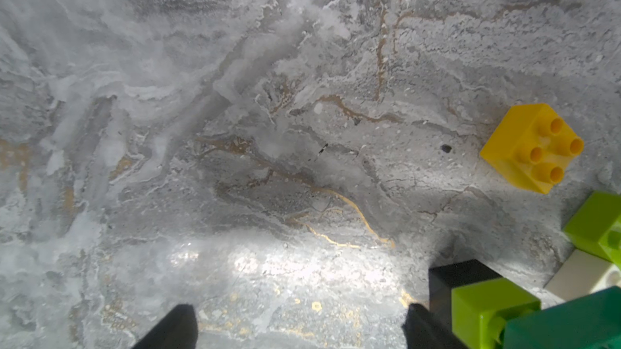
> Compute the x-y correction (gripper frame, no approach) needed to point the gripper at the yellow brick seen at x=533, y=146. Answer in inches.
The gripper should go 4.4 in right and 1.6 in up.
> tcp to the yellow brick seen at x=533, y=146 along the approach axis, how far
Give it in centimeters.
Close to 5.9 cm.
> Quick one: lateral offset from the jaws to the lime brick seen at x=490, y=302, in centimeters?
8.7 cm right, roughly.
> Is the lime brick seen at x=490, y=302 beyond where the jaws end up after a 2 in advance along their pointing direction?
No
